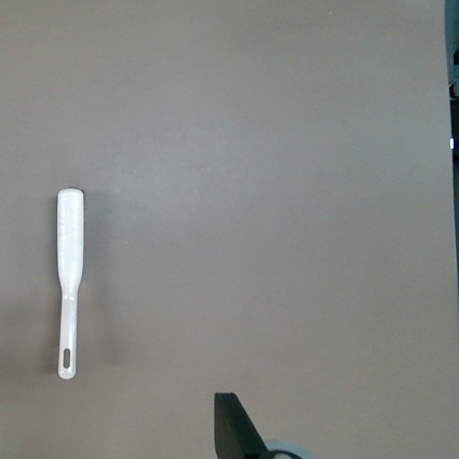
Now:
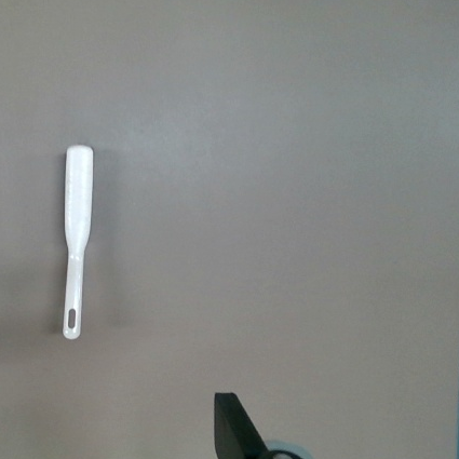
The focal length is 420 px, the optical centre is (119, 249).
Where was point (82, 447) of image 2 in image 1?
out of view
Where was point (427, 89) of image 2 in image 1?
[401, 124]
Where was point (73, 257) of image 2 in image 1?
[67, 297]
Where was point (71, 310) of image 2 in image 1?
[66, 350]
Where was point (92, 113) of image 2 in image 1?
[82, 158]
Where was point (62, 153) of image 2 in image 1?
[53, 197]
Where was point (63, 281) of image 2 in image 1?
[57, 321]
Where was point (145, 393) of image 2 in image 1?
[143, 432]
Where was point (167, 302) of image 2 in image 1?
[162, 339]
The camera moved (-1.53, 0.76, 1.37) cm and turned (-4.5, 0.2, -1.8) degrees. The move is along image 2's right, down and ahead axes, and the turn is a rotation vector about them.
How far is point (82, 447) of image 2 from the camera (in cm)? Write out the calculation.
In image 1: out of view, so can't triangulate
Depth ≈ 70.6 cm
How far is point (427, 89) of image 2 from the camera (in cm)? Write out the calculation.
In image 1: (401, 124)
Lens distortion: small
Corrected for the turn = (401, 124) rotated by (4.5, -0.2, 1.8) degrees = (411, 97)
Parallax in x = 411 - 427 = -16 px
Pixels from centre = 411 - 119 = 292 px
Depth = (focal length * move right - pixels from centre * move ahead) / parallax = (420 * (-1.53) - 292 * 1.37) / (-16) = (-642.6 - 400.04) / (-16) = -1042.64 / (-16) = 65.2 cm
